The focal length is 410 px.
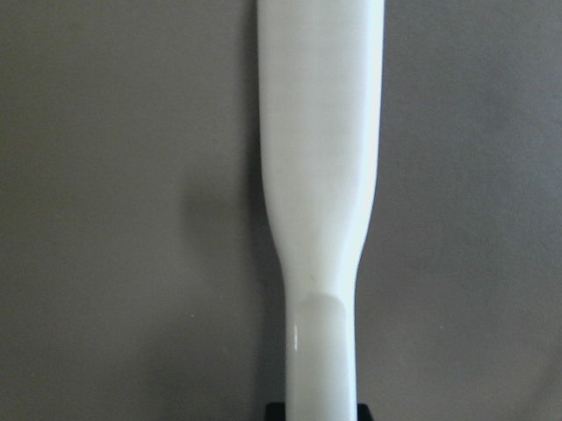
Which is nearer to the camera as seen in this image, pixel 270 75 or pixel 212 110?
pixel 270 75

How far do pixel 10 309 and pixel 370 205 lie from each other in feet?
0.640

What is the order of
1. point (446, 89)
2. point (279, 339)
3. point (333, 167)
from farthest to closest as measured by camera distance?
point (279, 339), point (446, 89), point (333, 167)

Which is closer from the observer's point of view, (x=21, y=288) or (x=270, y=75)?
(x=270, y=75)

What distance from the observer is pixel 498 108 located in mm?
189

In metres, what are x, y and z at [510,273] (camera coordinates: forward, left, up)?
(0.202, -0.114, -0.032)

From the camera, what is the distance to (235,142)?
0.197m

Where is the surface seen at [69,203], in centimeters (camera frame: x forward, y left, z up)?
(20.6, 10.8, 0.3)

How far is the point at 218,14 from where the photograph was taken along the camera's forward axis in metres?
0.188

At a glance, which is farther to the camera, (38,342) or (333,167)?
(38,342)

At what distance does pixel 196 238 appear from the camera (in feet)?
0.675

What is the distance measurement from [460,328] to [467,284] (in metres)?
0.024

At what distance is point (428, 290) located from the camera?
0.205m

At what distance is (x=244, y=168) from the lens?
0.653ft

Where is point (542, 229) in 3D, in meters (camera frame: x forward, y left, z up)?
(0.198, -0.127, -0.010)

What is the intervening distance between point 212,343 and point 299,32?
0.516 ft

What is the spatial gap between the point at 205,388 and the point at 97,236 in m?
0.099

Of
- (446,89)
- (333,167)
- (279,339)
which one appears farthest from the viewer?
(279,339)

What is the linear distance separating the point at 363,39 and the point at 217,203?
10.0 cm

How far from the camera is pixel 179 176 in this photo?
0.660ft

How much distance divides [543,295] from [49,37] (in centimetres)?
27.2

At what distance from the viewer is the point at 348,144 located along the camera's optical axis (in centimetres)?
16.3

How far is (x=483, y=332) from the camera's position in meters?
0.207
